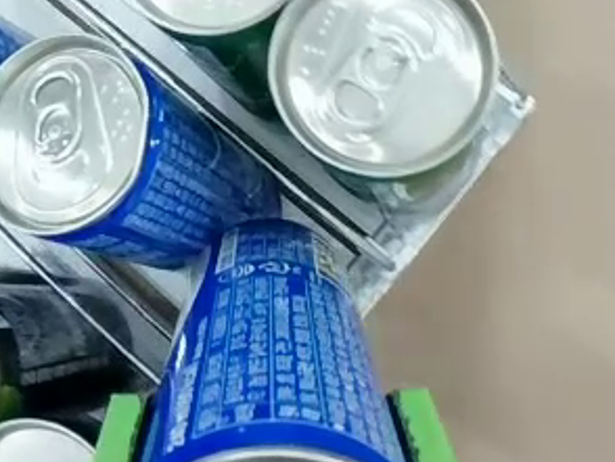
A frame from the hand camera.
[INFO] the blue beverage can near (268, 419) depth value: 109 millimeters
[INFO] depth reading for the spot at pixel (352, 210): 302 millimeters
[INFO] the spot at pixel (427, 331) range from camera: 302 millimeters
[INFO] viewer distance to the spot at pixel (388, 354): 304 millimeters
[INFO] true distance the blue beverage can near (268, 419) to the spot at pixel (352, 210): 198 millimeters
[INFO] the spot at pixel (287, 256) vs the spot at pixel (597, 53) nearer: the spot at pixel (287, 256)
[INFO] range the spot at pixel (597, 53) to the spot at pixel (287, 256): 190 millimeters
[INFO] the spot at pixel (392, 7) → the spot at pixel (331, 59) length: 19 millimeters
